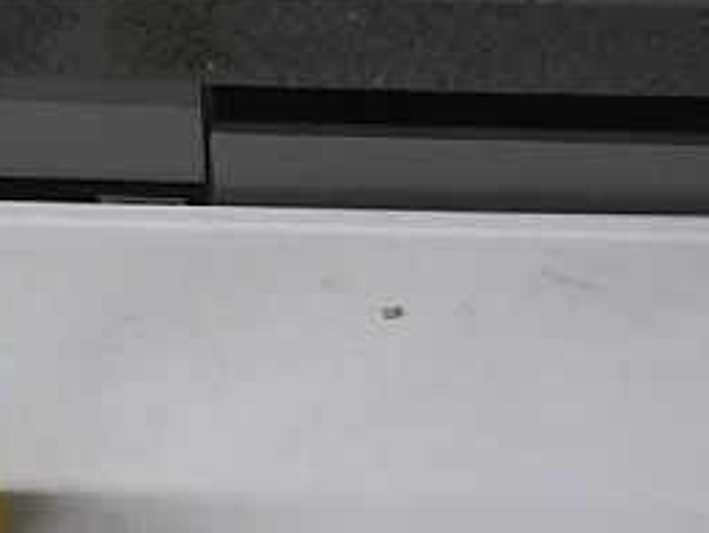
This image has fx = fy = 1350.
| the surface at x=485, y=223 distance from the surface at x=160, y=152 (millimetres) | 145 |
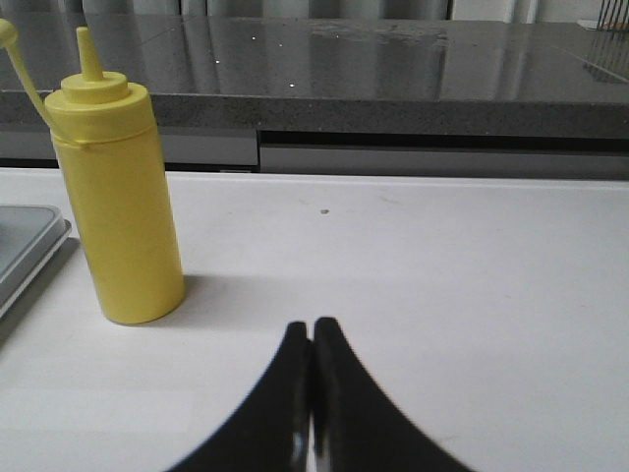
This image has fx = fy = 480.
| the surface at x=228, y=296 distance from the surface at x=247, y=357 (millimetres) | 69 |
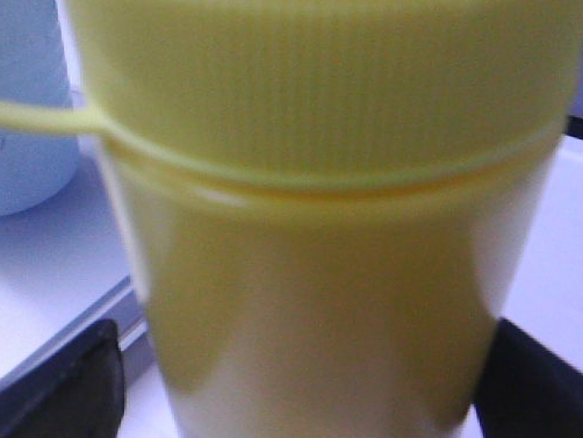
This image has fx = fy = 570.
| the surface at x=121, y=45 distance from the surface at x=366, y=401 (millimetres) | 74 |
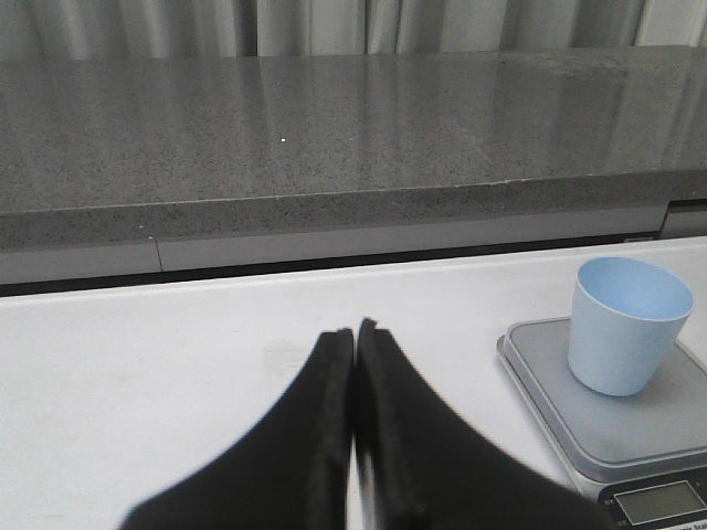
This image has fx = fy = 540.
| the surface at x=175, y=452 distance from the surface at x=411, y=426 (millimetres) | 376 |
